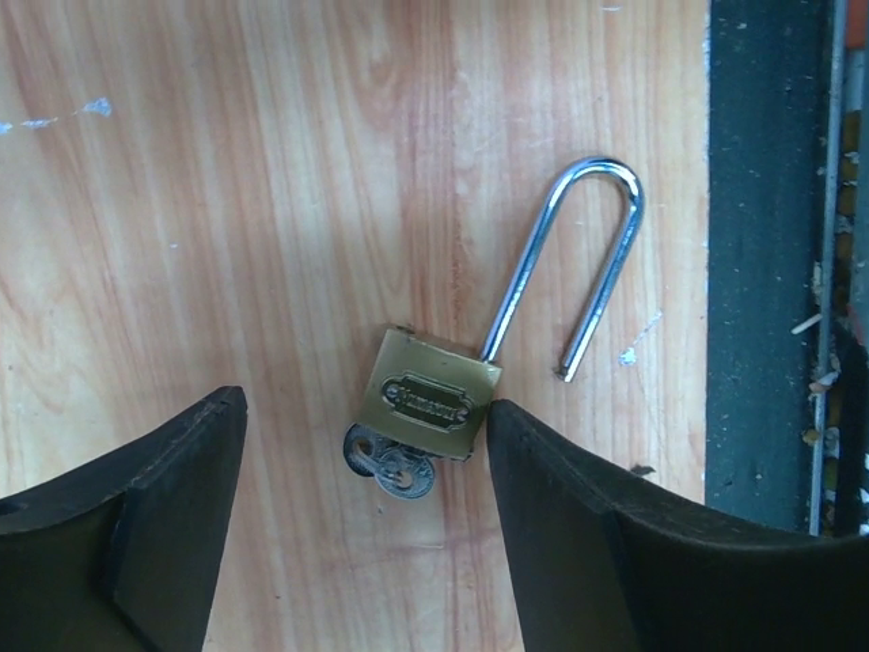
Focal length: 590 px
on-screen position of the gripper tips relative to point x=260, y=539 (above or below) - above
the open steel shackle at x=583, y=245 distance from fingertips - 67 mm
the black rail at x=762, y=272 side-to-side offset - right 108 mm
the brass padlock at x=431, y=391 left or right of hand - right
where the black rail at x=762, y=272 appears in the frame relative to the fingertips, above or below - above
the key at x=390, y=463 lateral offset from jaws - right 7 mm
